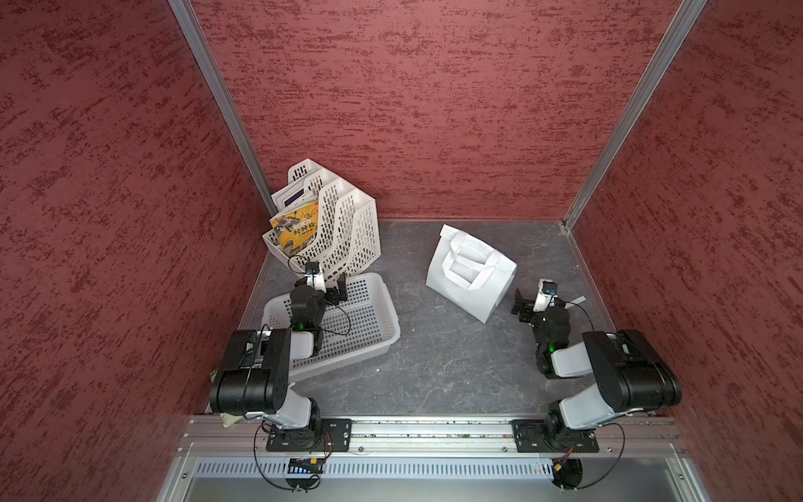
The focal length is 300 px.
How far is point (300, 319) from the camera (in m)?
0.719
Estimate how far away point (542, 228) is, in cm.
121.7
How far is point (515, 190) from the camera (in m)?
1.154
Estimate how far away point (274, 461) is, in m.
0.724
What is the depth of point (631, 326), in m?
0.927
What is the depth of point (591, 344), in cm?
52.4
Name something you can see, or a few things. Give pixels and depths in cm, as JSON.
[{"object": "white booklet with blue stripe", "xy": [289, 201], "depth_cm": 95.1}]
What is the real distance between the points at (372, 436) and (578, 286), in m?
0.818
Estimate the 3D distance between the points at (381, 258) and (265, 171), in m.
0.519
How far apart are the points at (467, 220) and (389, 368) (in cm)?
68.3
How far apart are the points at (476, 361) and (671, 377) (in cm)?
48.7
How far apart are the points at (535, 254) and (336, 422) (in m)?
0.863
